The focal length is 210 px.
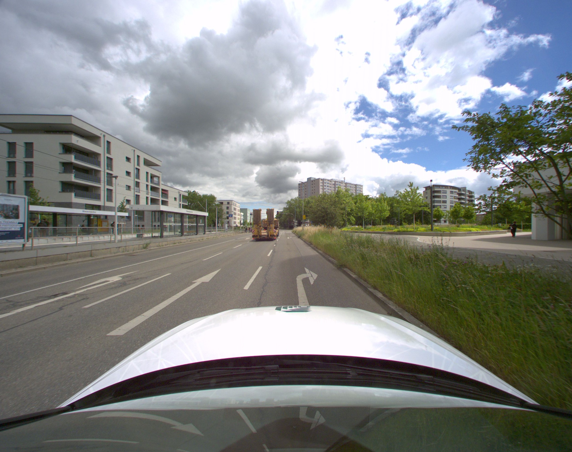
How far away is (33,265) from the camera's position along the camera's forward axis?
8.66 metres

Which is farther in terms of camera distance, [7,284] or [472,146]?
[7,284]

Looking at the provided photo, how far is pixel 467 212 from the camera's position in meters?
4.35

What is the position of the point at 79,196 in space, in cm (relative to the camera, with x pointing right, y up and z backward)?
(-3311, 440, -3366)

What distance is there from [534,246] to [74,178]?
52.0 m

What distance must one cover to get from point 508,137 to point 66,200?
47.1 meters

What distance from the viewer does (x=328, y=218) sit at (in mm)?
35863

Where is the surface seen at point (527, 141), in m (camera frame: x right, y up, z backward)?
(3.48, 1.20, -3.13)

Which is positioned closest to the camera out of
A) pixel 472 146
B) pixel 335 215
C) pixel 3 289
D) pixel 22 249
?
pixel 472 146

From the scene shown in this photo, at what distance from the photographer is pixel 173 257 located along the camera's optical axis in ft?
37.9

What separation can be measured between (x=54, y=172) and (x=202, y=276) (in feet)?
139

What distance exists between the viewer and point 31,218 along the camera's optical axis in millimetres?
8737

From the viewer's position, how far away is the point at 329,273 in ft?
22.6

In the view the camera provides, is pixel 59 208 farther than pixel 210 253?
Yes

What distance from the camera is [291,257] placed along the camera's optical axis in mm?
10490

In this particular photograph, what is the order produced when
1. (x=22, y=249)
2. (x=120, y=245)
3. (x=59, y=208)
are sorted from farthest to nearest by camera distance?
(x=59, y=208)
(x=120, y=245)
(x=22, y=249)

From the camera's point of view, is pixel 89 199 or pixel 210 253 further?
pixel 89 199

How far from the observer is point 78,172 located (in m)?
37.4

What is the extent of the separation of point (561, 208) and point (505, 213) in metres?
0.64

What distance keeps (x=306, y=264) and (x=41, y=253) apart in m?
11.0

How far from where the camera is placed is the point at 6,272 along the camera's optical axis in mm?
7521

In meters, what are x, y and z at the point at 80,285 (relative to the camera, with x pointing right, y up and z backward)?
(-5.86, -1.69, -6.00)

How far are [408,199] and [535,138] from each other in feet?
83.2
